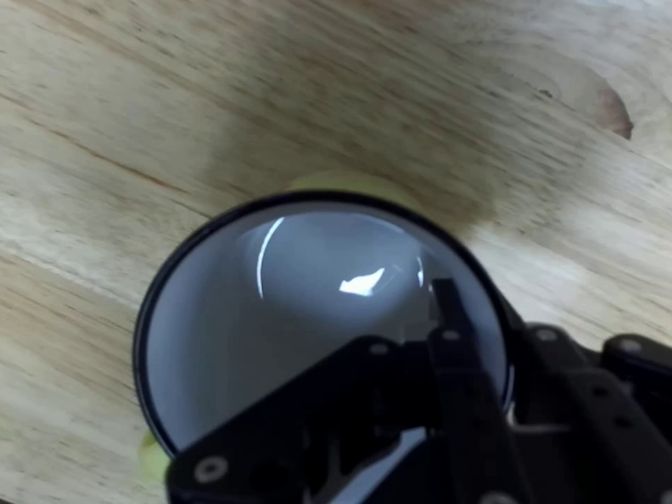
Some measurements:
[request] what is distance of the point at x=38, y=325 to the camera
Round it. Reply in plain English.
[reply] Measured from the camera, the point at x=38, y=325 is 23 cm away.
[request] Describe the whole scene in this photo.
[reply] A shiny, pale round container with a dark rim is seen from above over a light wood-grain surface. The dark, bolted parts of a gripper reach in from the lower right and overlap the container. Bits of something yellowish peek out from behind the container at its top and lower left.
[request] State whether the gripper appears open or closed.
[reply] The gripper looks at least partly closed, with its dark fingers on either side of the container's rim.
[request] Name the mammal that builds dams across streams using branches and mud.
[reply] The beaver builds dams across streams using branches and mud.
